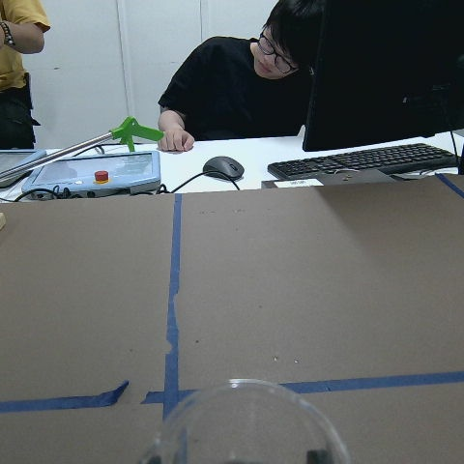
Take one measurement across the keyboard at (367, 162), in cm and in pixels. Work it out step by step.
Actual span ≈ 43.8 cm
Edge pixels: (272, 173), (451, 153)
Apparent span = √((451 - 272)² + (173 - 153)²) = 180 px
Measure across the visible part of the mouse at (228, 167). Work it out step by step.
Actual span ≈ 9.3 cm
Edge pixels: (204, 166), (243, 169)
Apparent span = √((243 - 204)² + (169 - 166)²) = 39 px
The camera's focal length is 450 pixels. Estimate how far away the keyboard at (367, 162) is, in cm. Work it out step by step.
Depth = focal length × actual span / apparent span = 450 × 43.8 / 180 = 109.5 cm
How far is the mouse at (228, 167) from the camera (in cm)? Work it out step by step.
Depth = focal length × actual span / apparent span = 450 × 9.3 / 39 = 107.3 cm
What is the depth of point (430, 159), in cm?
104.4
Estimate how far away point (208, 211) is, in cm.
61.7
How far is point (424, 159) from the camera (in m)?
1.039
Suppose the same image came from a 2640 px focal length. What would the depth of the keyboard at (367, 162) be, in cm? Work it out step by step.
Depth = focal length × actual span / apparent span = 2640 × 43.8 / 180 = 642.4 cm
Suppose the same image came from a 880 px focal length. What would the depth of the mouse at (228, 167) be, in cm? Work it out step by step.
Depth = focal length × actual span / apparent span = 880 × 9.3 / 39 = 209.8 cm
